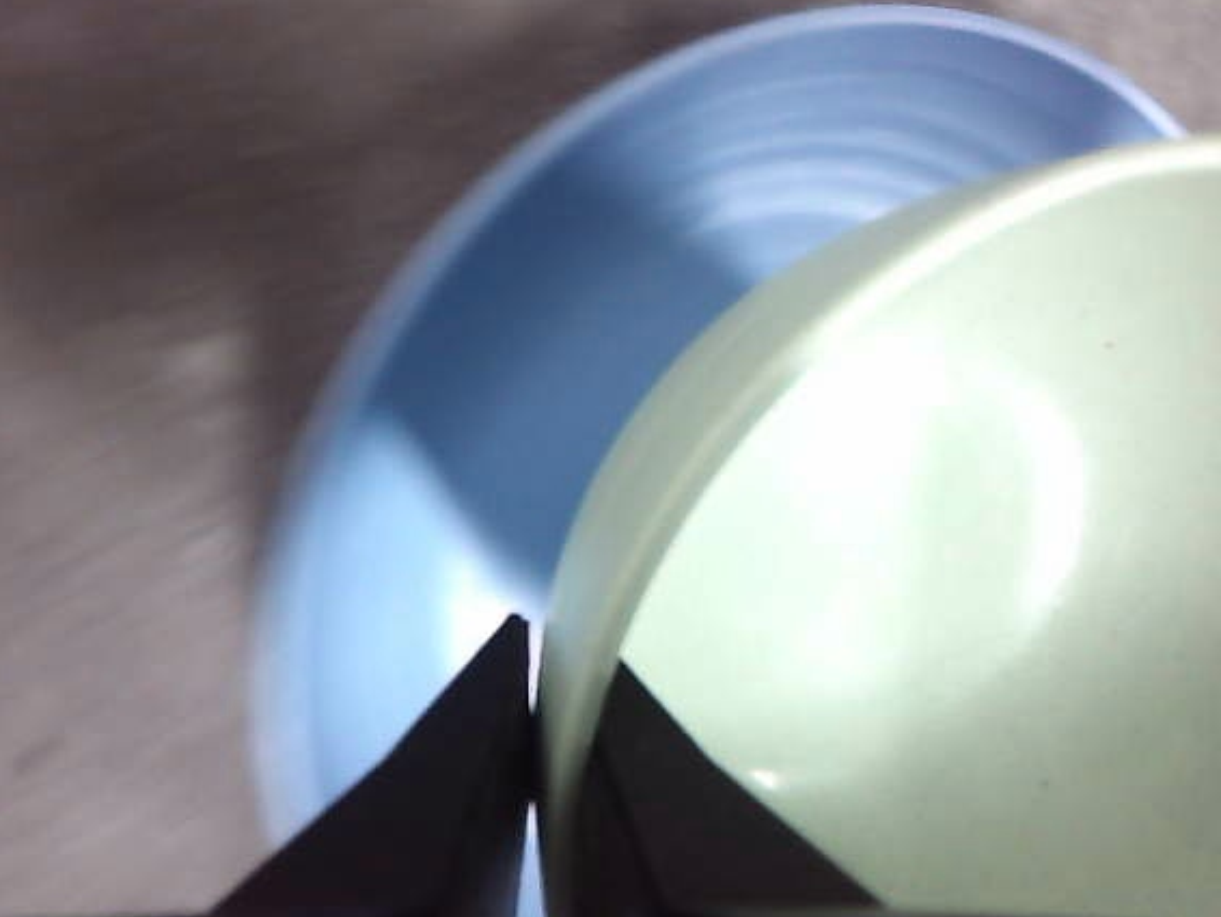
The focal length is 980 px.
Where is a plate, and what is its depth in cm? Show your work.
Position in the image: (488, 363)
Edges: (257, 608), (999, 22)
Apparent size = √((999 − 257)² + (608 − 22)²) = 945 px
Physical size ≈ 16.0 cm
Distance from the camera = focal length × physical size ÷ apparent size = 980 × 16.0 ÷ 945 = 16.6 cm
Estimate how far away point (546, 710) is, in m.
0.10
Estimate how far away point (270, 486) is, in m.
0.17
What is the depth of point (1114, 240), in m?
0.13
